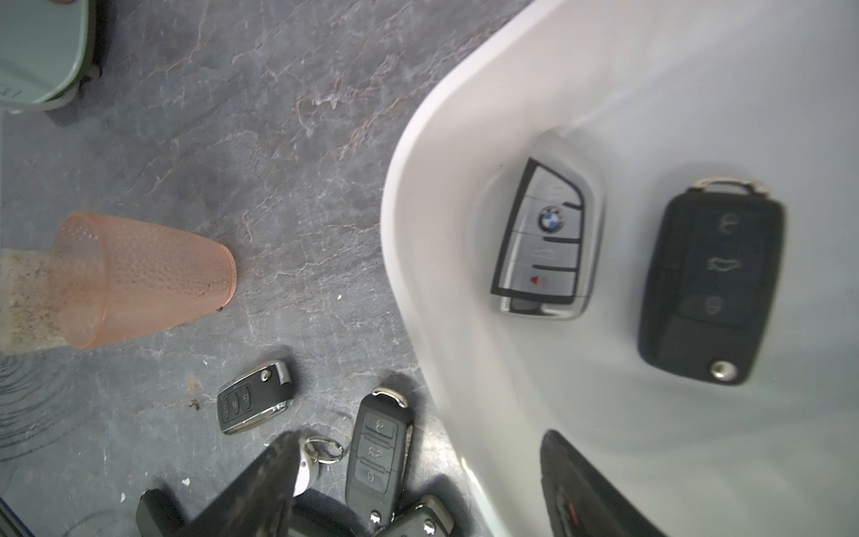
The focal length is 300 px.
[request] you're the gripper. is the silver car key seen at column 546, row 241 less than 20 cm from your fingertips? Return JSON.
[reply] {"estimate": true}
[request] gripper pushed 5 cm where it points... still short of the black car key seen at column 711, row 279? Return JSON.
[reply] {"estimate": false}
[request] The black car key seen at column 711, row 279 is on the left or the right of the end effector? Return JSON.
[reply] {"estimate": "right"}
